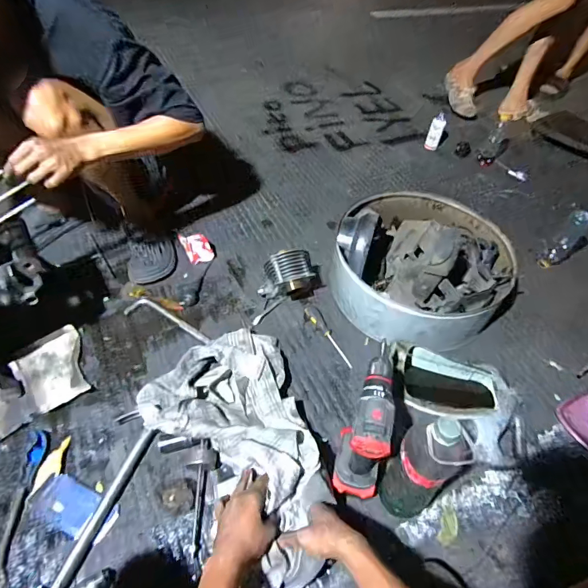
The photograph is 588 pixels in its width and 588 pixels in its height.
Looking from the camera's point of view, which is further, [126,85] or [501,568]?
[126,85]

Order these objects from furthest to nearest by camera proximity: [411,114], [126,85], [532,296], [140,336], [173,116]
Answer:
[411,114]
[532,296]
[140,336]
[173,116]
[126,85]

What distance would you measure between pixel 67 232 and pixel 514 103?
1.819m

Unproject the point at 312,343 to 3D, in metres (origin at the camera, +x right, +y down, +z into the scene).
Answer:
(0.043, 0.116, 0.939)

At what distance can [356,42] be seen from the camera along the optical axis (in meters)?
2.038

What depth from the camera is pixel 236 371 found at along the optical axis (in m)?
0.834

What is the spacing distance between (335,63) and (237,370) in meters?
1.811

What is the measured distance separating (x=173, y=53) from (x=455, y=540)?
6.731 ft

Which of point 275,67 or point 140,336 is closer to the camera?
point 140,336

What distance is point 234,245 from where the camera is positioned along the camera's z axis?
1125 millimetres

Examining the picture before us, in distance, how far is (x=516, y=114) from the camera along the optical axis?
5.586 feet

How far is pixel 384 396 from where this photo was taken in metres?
0.599

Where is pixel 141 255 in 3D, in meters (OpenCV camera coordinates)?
(-0.391, -0.099, 1.029)

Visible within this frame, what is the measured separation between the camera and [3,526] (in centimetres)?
66.7

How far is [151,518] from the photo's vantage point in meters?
0.705

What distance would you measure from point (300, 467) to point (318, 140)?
1213 mm

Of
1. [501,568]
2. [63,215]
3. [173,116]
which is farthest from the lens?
[63,215]

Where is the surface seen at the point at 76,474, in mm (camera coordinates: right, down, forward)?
(-390, 323, 728)

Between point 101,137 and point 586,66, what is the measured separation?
2357mm

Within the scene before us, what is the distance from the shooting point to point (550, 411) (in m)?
0.861

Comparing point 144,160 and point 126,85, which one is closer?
point 126,85

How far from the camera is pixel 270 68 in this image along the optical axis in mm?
1918

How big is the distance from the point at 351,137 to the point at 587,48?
1401 mm
